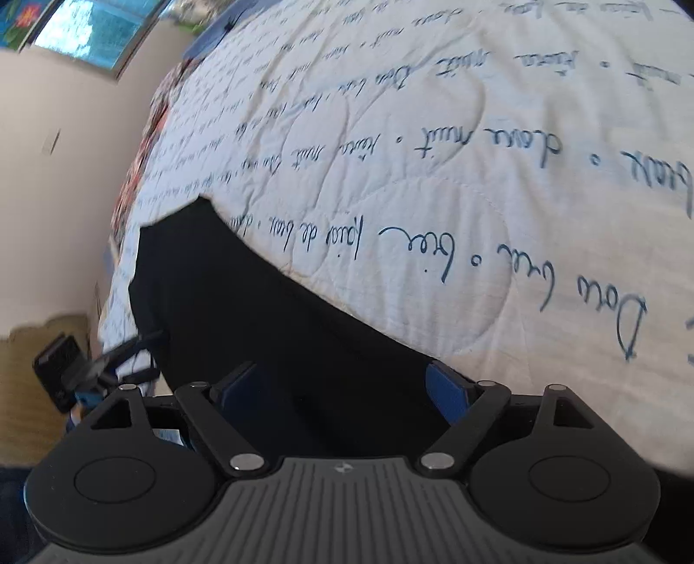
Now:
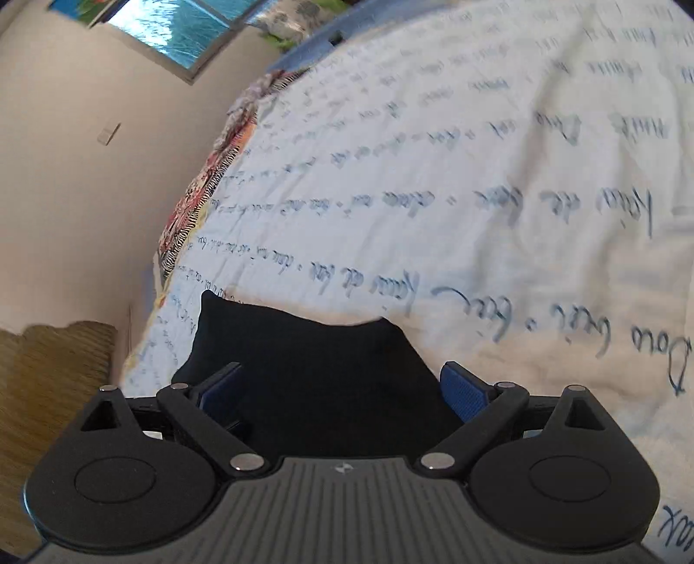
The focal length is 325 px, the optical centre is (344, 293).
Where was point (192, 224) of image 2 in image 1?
[134, 199]
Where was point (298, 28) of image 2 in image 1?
[207, 12]
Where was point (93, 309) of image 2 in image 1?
[64, 304]
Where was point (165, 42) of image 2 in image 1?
[87, 51]
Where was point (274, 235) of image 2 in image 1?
[177, 178]
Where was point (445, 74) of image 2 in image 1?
[255, 61]
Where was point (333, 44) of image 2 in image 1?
[227, 30]
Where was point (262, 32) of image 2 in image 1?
[174, 22]
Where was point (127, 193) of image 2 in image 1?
[75, 192]
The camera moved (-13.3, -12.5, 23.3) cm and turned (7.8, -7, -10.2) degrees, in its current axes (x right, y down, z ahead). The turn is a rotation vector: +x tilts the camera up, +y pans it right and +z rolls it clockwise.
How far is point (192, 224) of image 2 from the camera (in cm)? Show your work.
Same point in image 1: (134, 199)
Lens distortion: too large to triangulate
Estimated depth ~ 93.5 cm
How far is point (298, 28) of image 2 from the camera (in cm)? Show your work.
Same point in image 1: (207, 12)
Lens distortion: too large to triangulate
Estimated depth ~ 161.6 cm
